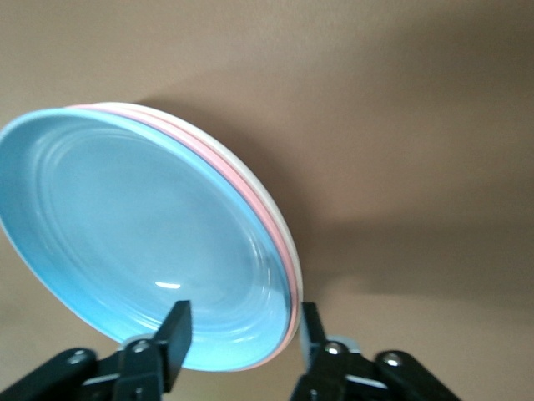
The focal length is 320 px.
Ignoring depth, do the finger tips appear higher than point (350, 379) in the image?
Yes.

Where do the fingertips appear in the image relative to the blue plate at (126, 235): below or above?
Below.

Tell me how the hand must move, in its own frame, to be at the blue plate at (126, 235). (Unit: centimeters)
Left by 8.1 cm, then up by 3.3 cm, then forward by 4.9 cm.

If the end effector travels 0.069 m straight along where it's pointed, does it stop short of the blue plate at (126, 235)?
No.

